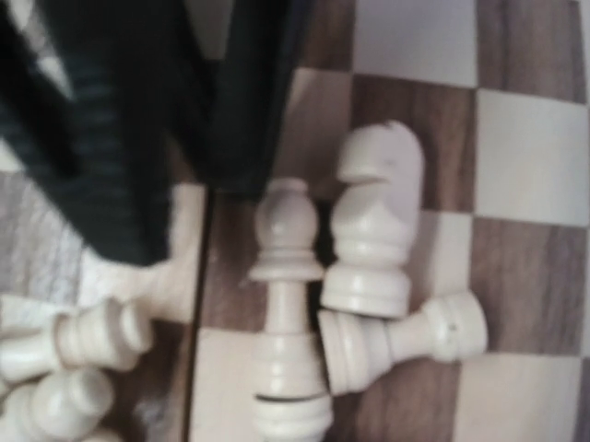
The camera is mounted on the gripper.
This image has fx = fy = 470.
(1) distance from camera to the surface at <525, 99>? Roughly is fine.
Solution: The surface at <525, 99> lies at roughly 10 centimetres from the camera.
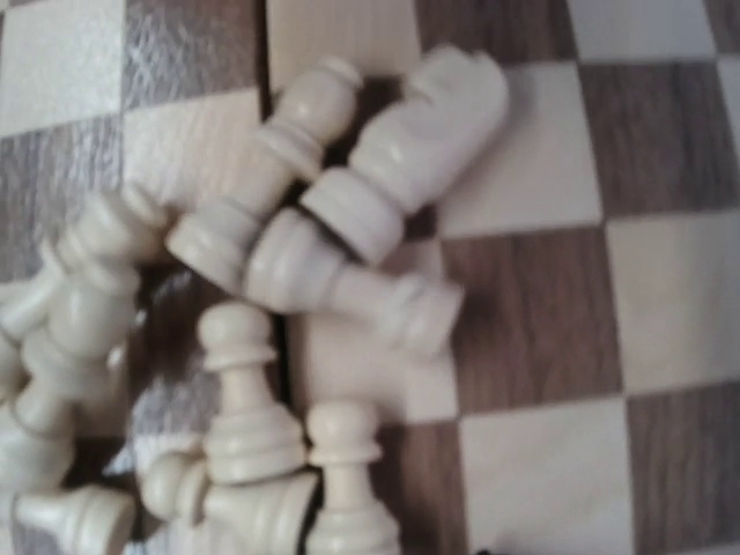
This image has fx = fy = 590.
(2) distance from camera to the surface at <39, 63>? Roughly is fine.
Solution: The surface at <39, 63> lies at roughly 11 centimetres from the camera.
